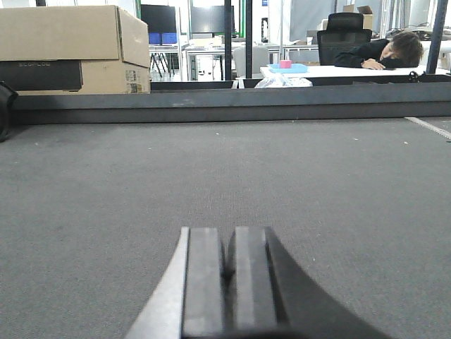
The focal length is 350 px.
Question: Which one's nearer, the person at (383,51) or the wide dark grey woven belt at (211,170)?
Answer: The wide dark grey woven belt, I think.

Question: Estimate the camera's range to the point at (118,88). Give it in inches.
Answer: 35.8 inches from the camera.

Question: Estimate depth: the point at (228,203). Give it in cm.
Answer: Somewhere near 48.3 centimetres.

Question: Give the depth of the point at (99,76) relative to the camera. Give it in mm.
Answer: Looks like 901 millimetres.

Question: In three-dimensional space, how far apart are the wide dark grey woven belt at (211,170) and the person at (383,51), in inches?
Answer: Approximately 84.0 inches.

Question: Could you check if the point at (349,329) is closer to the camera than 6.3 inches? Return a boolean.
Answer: True

